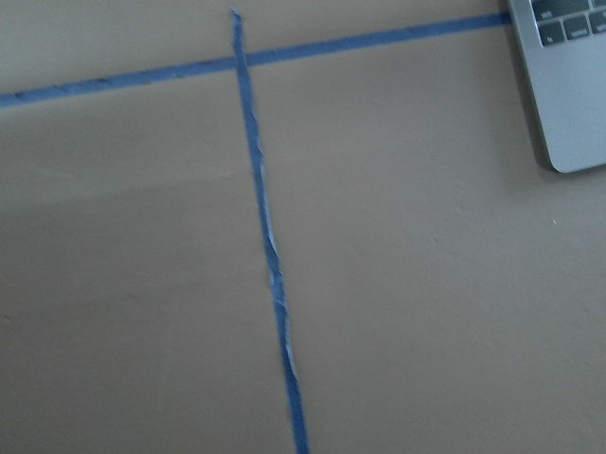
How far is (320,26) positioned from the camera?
32.6 cm

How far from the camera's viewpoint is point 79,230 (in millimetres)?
320

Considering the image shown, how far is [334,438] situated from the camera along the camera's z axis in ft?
1.050

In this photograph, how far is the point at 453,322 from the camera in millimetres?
323

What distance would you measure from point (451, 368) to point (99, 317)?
0.259 metres

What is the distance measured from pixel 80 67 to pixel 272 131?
0.484ft

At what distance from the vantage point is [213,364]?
0.320m

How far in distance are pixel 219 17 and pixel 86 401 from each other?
29.7 cm

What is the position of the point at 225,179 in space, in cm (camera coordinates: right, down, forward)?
(-5.7, -3.7, 32.3)

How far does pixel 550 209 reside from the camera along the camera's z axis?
326 millimetres

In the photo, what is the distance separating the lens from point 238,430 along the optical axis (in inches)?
12.57

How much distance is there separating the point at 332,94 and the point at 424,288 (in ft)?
0.521

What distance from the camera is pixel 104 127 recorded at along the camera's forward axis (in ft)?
1.054

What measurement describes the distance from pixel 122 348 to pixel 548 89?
36.7 cm

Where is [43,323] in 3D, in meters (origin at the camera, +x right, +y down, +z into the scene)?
(-0.188, 0.068, 0.318)

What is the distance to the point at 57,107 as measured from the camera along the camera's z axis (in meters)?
0.321

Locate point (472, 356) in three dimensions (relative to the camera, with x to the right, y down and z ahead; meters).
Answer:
(0.124, 0.093, 0.323)

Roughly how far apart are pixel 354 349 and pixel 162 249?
158mm
